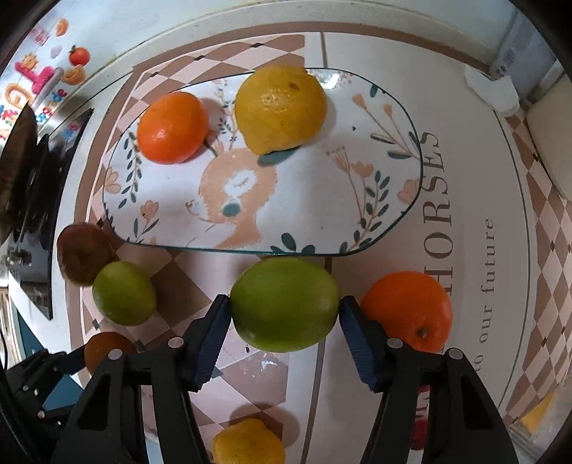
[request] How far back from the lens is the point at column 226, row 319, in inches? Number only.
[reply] 4.3
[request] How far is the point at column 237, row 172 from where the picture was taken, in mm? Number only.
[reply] 163
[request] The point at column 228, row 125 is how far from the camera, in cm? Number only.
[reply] 17.2
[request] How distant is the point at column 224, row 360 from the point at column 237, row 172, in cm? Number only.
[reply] 14.9
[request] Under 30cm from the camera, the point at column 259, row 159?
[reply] Yes
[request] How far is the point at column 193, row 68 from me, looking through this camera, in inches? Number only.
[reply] 8.1
